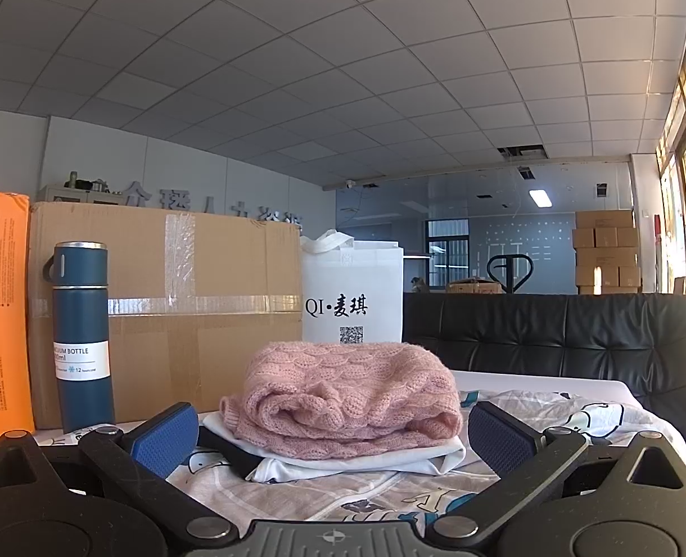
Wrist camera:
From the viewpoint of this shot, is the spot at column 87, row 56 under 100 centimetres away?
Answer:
no
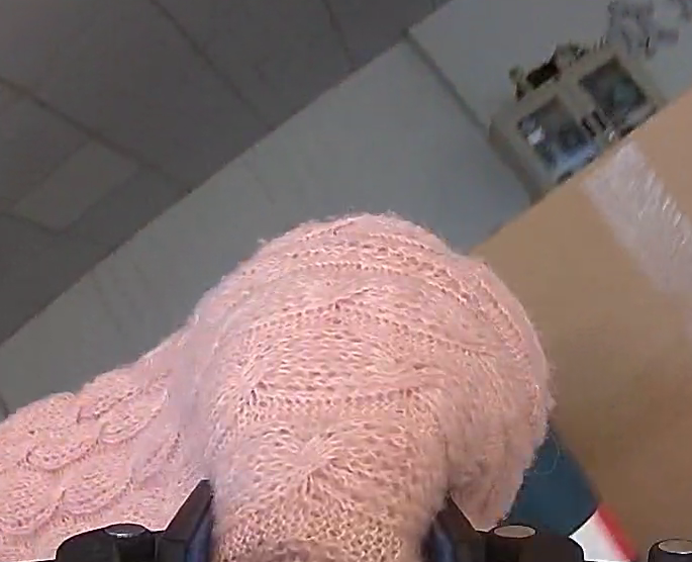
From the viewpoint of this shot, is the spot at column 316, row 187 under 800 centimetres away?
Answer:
yes
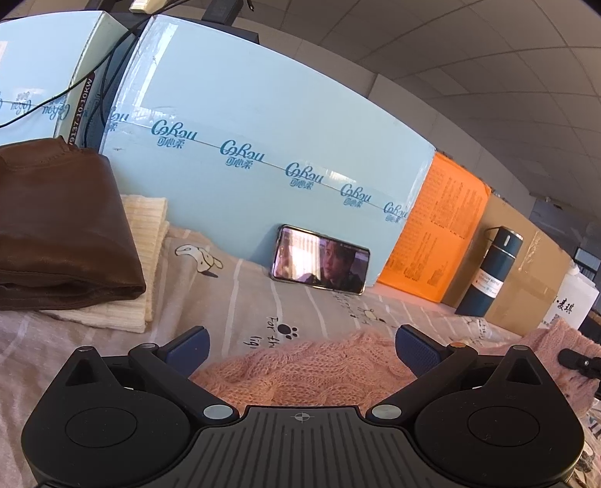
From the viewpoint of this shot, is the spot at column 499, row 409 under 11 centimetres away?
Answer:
yes
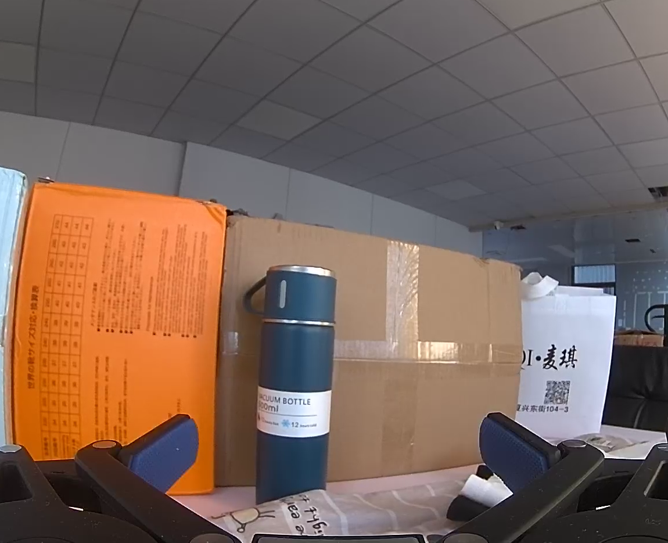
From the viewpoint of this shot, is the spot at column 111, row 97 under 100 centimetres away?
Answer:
no
